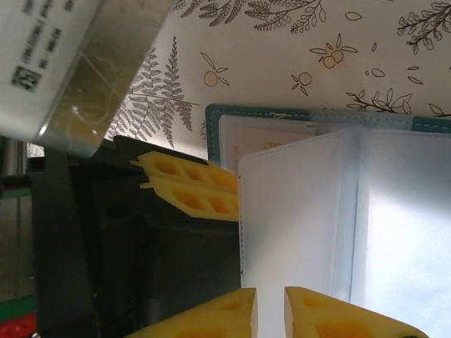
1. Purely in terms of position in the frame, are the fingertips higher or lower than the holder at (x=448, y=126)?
lower
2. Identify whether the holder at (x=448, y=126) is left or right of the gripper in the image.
right
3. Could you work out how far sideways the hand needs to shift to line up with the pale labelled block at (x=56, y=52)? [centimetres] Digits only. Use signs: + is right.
-3.6
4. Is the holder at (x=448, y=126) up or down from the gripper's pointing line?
up
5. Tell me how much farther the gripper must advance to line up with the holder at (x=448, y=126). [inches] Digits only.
1.8
